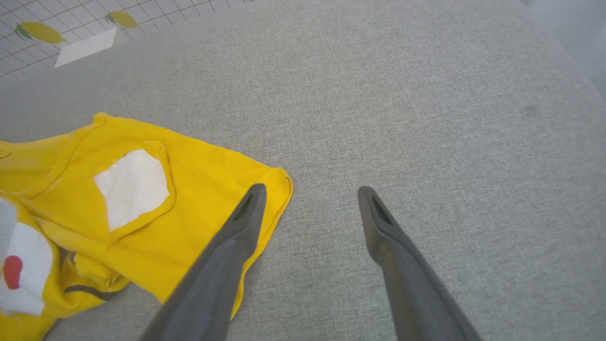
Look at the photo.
- camera-to-point <196, 167> distance: 19 cm
- camera-to-point <141, 29> distance: 70 cm
- camera-to-point <536, 135> distance: 18 cm
- camera-to-point <428, 244> distance: 15 cm
- camera-to-point <86, 315> distance: 16 cm
